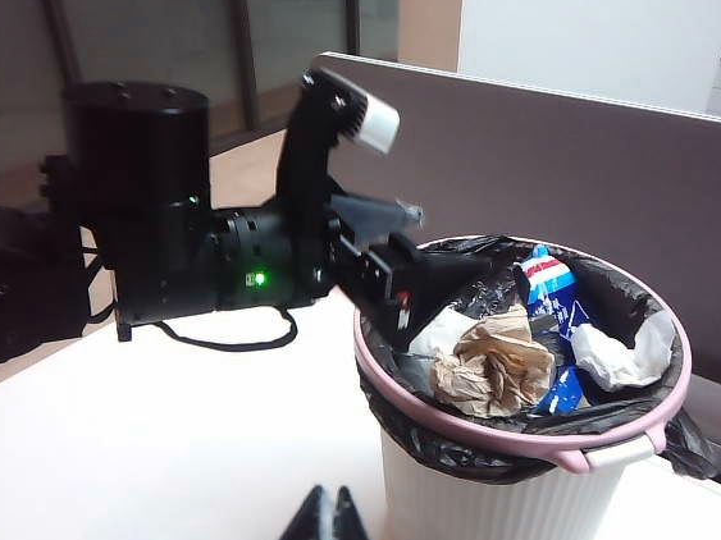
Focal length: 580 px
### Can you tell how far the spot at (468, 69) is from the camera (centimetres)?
Approx. 200 centimetres.

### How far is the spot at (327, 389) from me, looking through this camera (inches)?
Approx. 30 inches.

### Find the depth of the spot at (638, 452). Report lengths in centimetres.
Approx. 35 centimetres.

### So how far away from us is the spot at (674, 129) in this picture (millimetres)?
Approx. 608 millimetres.

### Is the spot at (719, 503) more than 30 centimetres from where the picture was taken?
Yes.

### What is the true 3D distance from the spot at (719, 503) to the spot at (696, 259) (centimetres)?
Approx. 26 centimetres.

